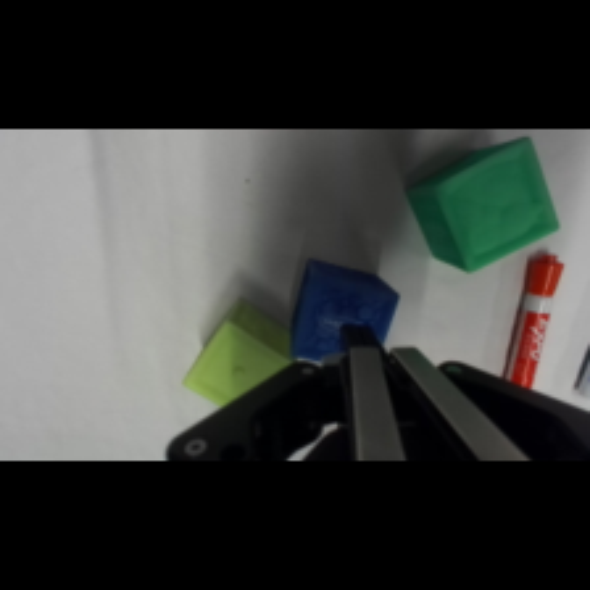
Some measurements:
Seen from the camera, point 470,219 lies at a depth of 0.184 m.
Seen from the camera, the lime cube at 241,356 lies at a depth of 0.207 m.
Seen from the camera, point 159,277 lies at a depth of 0.244 m.
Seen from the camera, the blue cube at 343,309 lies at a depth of 0.199 m.
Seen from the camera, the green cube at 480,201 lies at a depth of 0.182 m.
